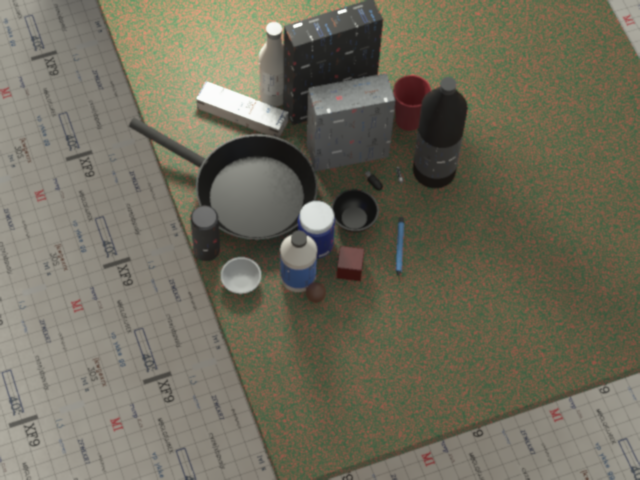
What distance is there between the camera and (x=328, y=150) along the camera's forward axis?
3299 mm

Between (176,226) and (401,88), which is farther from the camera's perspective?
(176,226)

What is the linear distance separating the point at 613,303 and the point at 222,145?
32.73 inches

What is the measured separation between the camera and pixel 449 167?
3.286 metres

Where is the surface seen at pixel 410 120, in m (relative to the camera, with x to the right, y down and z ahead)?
(0.183, -0.241, 3.365)

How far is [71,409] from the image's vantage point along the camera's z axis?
4.108 m

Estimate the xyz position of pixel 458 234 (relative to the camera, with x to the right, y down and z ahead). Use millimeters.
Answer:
(274, -11, 3298)

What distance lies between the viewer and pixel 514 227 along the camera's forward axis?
10.854ft

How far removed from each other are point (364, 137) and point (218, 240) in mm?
357

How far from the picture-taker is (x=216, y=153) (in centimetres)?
332.8

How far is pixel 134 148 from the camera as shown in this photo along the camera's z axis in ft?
14.669

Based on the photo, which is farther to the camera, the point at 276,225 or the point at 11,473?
the point at 11,473

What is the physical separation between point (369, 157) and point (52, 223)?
1.281 meters

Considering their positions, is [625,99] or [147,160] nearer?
[625,99]

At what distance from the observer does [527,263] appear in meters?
3.270

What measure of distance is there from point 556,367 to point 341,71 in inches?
28.30

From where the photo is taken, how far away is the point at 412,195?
3338 mm
